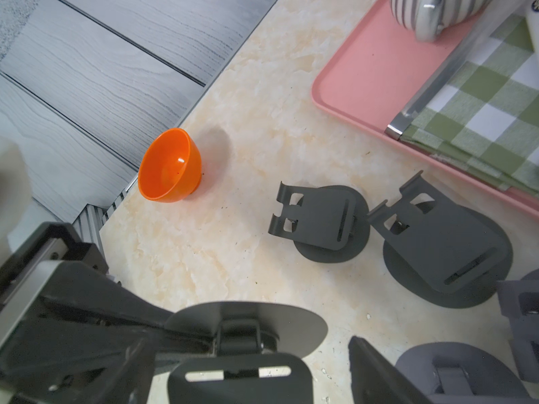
**Question:** Which way is the pink tray located at (380,63) from the gripper, left or right?
**Answer:** Hmm, right.

**Question:** How much more must the gripper move forward for its fingers to be level with the pink tray located at (380,63)?
**Answer:** Roughly 0.255 meters.

